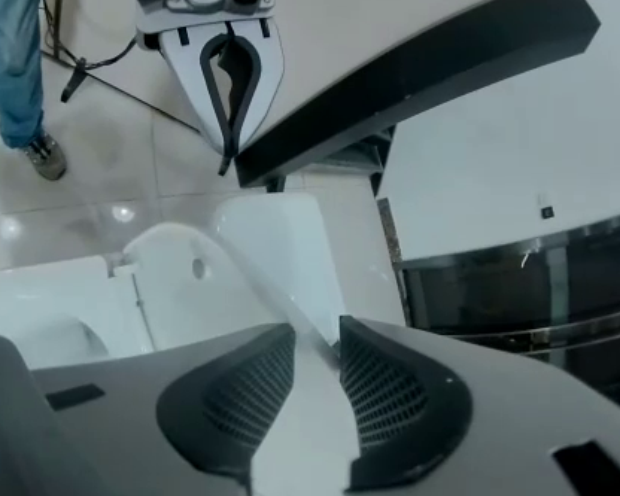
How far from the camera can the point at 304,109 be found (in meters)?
0.67

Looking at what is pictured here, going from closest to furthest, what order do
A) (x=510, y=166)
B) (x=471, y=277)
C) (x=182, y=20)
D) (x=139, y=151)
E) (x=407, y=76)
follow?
1. (x=182, y=20)
2. (x=407, y=76)
3. (x=139, y=151)
4. (x=510, y=166)
5. (x=471, y=277)

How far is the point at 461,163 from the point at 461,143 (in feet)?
0.51

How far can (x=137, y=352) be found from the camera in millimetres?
302

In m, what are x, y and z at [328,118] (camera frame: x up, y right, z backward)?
(0.396, 0.056, -0.614)

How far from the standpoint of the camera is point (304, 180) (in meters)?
1.37

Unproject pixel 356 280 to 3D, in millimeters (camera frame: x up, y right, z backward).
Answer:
(-243, 339, -1627)

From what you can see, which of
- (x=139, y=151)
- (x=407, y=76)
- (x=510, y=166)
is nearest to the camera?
(x=407, y=76)

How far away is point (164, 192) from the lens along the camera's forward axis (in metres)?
0.73

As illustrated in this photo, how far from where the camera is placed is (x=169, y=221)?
29.20 inches

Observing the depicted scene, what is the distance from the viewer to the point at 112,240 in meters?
0.60

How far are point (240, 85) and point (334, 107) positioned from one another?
1.758 feet

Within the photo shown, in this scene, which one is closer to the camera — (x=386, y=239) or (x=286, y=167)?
(x=286, y=167)

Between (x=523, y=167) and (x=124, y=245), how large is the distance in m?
2.30

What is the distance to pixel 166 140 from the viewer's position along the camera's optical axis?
733 millimetres

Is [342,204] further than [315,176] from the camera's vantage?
Yes

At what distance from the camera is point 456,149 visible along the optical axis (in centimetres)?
145.5

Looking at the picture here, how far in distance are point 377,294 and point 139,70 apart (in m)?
1.99

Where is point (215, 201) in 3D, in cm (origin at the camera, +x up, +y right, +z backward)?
(18.3, -39.3, -87.7)

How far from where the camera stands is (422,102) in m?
0.48

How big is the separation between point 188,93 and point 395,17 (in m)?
0.58

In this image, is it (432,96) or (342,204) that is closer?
(432,96)

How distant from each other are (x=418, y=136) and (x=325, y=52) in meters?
1.48
